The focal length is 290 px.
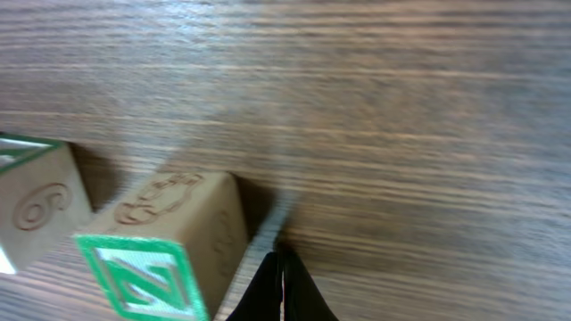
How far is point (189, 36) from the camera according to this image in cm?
7.0

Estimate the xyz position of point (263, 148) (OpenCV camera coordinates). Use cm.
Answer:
(-0.5, -0.3, 7.9)

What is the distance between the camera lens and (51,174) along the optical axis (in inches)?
3.52

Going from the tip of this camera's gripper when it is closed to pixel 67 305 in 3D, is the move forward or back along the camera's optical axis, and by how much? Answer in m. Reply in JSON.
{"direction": "forward", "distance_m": 0.051}

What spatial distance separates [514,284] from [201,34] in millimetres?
107

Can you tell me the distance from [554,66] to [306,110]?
5.0 cm

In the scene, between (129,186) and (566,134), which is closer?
(566,134)

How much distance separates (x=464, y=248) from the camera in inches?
3.10

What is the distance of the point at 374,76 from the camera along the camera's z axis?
0.065 meters

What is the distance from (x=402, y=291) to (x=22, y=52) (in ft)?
0.442

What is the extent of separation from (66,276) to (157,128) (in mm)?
103

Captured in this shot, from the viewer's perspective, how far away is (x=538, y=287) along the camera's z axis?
7.9 centimetres

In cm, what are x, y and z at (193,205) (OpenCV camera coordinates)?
(-2.2, 1.1, 7.2)

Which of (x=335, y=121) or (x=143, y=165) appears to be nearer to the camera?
(x=335, y=121)

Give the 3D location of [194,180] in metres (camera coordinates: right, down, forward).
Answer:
(-0.025, 0.006, 0.083)

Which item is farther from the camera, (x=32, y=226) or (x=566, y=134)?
(x=32, y=226)

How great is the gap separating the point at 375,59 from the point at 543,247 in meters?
0.065

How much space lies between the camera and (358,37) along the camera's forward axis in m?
0.062

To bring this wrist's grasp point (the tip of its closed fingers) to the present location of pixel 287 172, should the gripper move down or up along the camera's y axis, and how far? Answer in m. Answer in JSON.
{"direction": "up", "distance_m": 0.031}

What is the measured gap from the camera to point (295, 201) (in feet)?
0.277

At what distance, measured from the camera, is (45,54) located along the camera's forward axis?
0.081 m

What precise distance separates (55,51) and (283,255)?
3.49 inches

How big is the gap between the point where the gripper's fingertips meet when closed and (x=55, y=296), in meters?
0.129

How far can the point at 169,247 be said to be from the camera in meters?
0.062

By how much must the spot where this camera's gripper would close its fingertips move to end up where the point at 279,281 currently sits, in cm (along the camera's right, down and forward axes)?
(-0.1, -0.1, -1.5)
